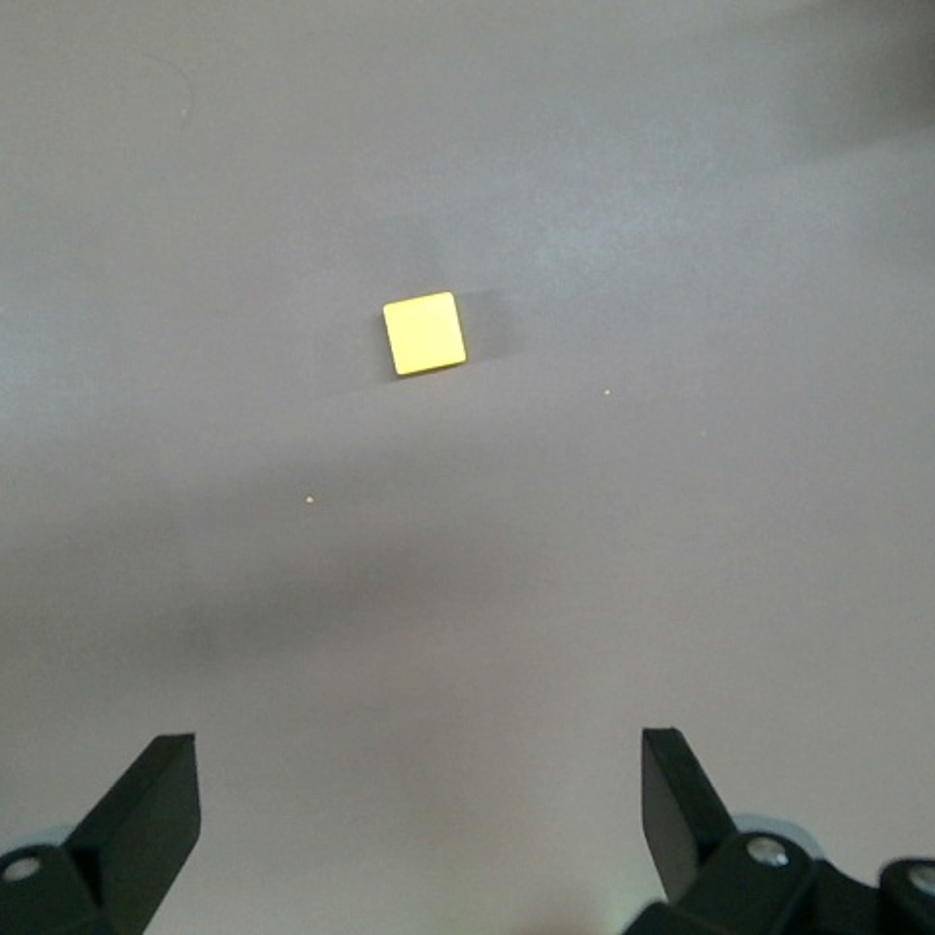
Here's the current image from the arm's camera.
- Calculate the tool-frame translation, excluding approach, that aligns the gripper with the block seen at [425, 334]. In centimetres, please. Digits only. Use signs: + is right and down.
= -1.7, -11.2
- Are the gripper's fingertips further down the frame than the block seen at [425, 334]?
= yes
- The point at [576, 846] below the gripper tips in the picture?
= yes
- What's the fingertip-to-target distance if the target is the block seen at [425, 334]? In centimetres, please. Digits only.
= 39.4
